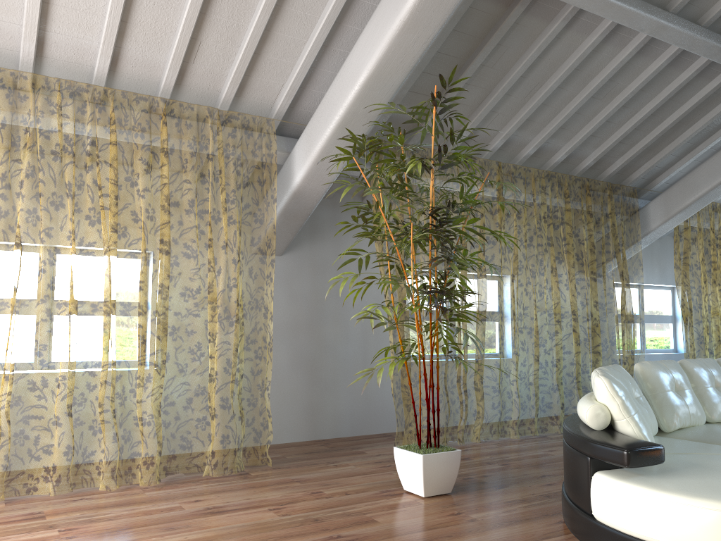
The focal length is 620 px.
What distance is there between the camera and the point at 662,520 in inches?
94.1

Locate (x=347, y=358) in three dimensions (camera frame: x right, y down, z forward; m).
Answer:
(-0.12, 0.83, 5.87)

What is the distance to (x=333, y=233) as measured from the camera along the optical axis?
5.89 metres

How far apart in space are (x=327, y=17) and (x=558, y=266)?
25.3ft

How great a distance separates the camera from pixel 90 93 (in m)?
10.8

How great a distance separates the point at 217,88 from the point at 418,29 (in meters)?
1.59

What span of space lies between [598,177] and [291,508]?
199 inches

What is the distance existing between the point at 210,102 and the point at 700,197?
16.6 feet

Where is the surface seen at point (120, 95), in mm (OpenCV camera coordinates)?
(-4178, -3049, 10880)

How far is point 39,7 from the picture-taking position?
3586 mm

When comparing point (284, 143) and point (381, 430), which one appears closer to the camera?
point (284, 143)

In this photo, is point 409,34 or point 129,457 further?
point 129,457

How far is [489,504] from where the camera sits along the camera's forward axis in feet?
11.7

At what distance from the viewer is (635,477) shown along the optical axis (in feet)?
8.61

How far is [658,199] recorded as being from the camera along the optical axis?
6.91 m

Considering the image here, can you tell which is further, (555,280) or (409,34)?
(555,280)

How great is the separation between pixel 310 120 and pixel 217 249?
6.39m

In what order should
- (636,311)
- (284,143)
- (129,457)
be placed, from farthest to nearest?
(636,311) → (129,457) → (284,143)

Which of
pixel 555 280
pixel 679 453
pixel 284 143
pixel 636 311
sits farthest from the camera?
pixel 555 280

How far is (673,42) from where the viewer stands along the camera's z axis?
4807 mm

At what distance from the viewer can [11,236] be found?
10.8 meters

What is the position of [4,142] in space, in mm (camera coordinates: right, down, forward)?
(-6209, -2229, 10892)

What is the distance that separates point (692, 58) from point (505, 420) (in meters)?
5.79
